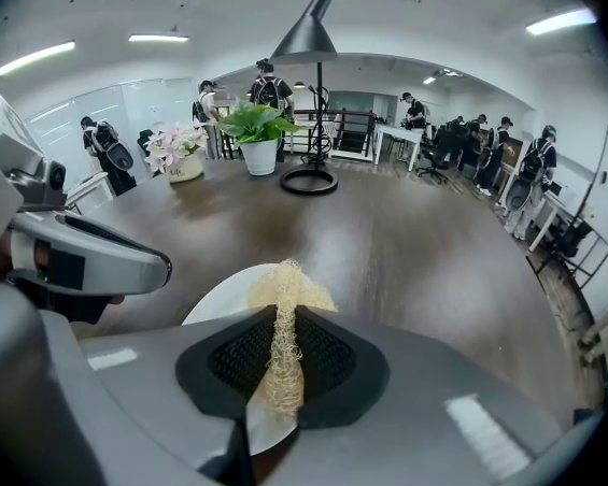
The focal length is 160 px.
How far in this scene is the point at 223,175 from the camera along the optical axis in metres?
0.437

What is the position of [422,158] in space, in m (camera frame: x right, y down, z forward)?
(2.362, -1.597, 2.609)

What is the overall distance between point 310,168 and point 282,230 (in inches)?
10.42

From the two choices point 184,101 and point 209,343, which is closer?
point 209,343

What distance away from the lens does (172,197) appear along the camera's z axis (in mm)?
340

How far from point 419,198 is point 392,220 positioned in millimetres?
153

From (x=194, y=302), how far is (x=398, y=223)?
32.3 centimetres

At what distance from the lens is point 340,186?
14.50 inches

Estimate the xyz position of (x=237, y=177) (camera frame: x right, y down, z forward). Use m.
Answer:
(-0.188, -0.184, 0.417)

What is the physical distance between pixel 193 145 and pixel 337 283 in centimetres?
52.4

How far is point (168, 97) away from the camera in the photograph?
2.239 meters

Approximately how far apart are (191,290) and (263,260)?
0.095 metres

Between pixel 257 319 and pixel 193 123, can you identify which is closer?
pixel 257 319

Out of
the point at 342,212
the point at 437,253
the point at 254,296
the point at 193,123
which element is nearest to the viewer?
the point at 254,296

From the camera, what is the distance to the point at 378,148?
9.247 feet

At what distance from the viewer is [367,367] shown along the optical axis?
51mm

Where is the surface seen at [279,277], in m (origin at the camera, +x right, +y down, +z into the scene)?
(-0.018, 0.026, 0.117)

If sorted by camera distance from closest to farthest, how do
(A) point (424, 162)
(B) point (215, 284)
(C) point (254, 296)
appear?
(C) point (254, 296) < (B) point (215, 284) < (A) point (424, 162)

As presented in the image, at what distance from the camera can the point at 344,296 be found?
0.169 meters

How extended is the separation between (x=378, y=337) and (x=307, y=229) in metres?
0.195

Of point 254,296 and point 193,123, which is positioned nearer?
point 254,296

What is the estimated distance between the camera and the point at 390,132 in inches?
102.36

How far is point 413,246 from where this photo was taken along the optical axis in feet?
0.735
